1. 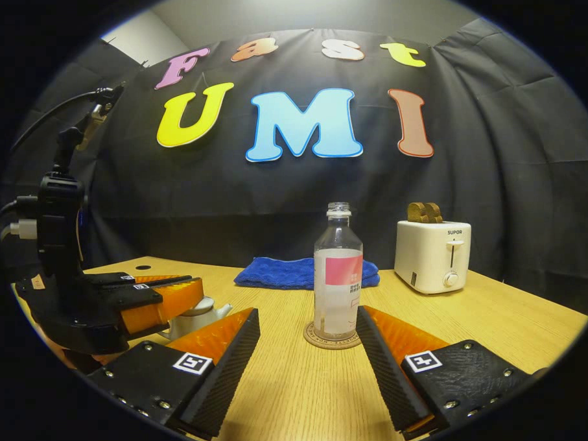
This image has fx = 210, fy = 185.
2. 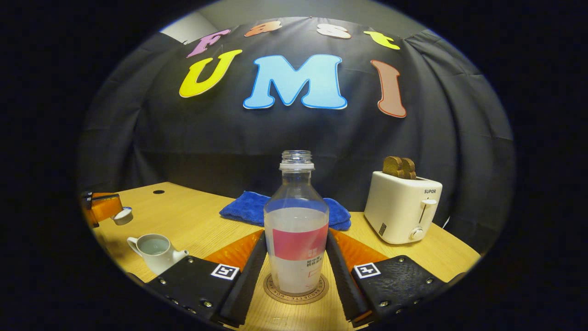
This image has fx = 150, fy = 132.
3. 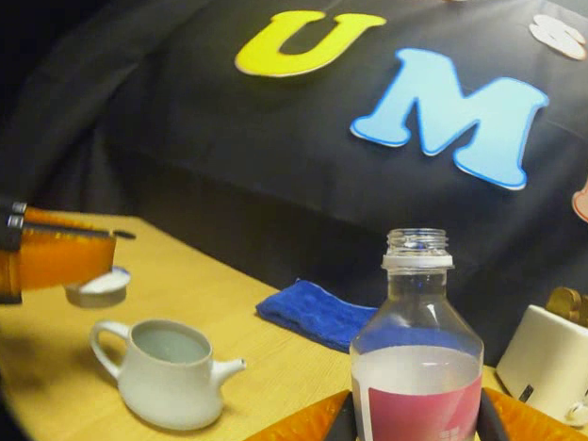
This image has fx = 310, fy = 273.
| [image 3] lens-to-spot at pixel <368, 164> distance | 56.0 cm |
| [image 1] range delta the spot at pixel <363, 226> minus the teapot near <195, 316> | 40.0 cm |
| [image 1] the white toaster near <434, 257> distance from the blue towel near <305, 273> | 31.0 cm |
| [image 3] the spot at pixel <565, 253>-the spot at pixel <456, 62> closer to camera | the spot at pixel <565, 253> |
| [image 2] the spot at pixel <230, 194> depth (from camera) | 52.9 cm |
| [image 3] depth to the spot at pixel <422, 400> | 8.2 cm |
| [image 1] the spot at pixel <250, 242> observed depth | 63.8 cm |
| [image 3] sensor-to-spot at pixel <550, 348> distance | 25.0 cm |
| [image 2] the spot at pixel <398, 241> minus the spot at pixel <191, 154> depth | -29.6 cm |
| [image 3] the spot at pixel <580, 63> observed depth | 42.5 cm |
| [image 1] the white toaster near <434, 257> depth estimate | 33.5 cm |
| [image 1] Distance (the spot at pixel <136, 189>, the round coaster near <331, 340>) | 89.5 cm |
